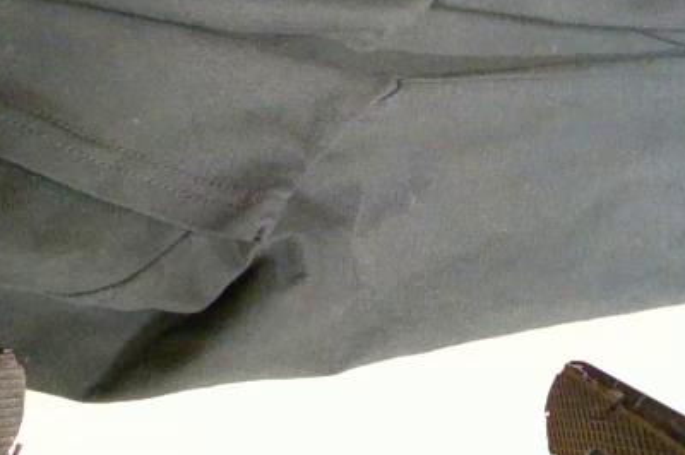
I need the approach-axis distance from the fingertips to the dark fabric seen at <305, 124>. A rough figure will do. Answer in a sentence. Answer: Measured along the approach axis, the fingertips are short of the dark fabric seen at <305, 124> by 14 centimeters.
